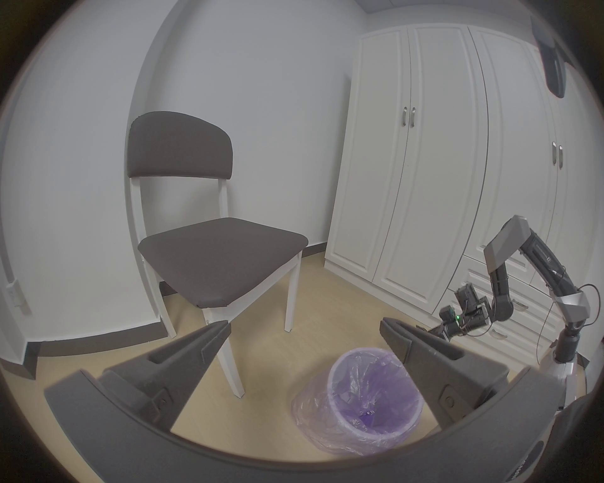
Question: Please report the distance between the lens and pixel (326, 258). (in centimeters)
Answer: 120.2

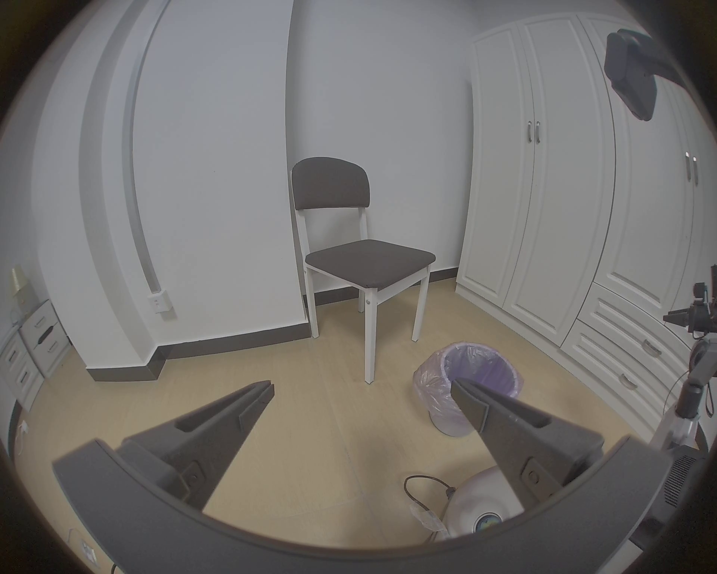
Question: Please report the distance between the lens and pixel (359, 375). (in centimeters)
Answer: 73.5

